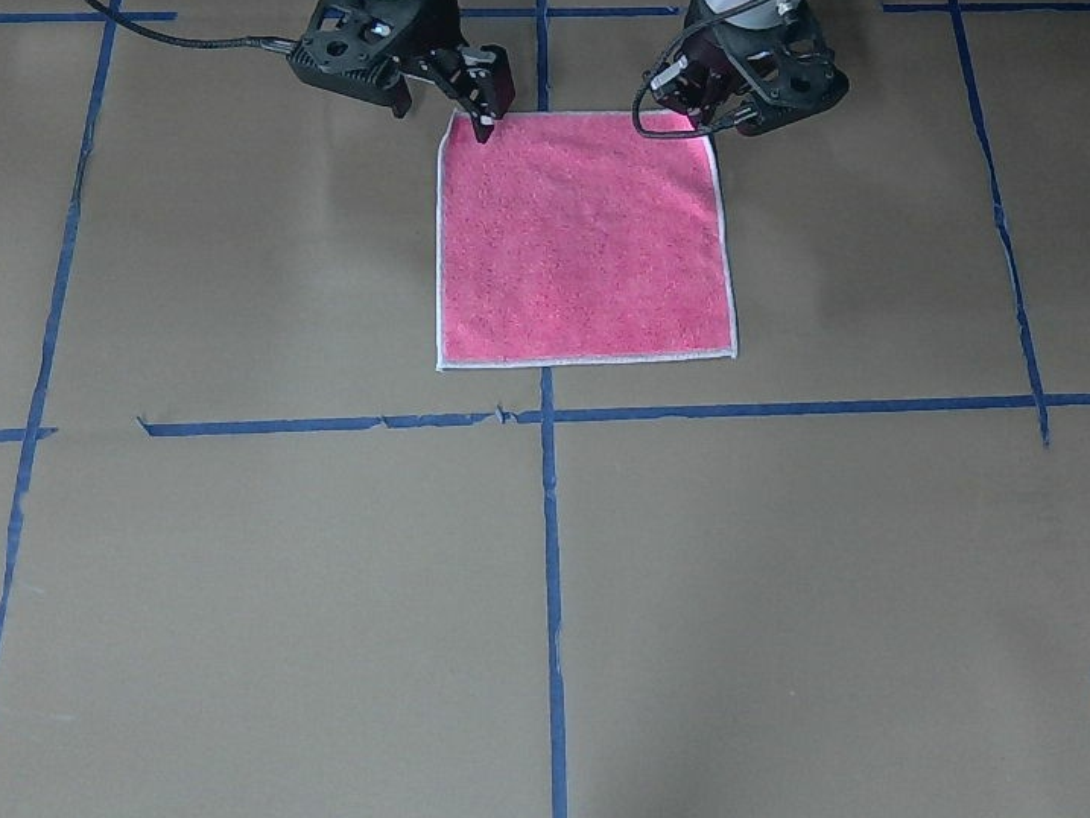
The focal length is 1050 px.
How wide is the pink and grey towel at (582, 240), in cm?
24.9
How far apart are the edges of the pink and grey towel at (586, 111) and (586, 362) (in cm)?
23.7
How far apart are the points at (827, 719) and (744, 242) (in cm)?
38.5
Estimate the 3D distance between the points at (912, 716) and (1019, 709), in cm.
7.8
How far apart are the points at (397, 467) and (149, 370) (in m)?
0.218
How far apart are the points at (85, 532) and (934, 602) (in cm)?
63.5
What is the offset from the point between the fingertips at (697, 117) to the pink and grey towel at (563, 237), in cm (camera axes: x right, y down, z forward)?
-11.7, 10.8, -3.4
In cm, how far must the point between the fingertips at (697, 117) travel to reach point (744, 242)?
12.0
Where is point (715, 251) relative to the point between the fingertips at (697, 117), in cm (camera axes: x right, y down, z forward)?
1.3, 12.0, -3.2
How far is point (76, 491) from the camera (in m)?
0.793
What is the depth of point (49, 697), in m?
0.738
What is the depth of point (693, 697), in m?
0.754
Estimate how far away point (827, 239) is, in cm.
91.5
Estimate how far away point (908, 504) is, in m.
0.816
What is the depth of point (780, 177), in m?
0.932
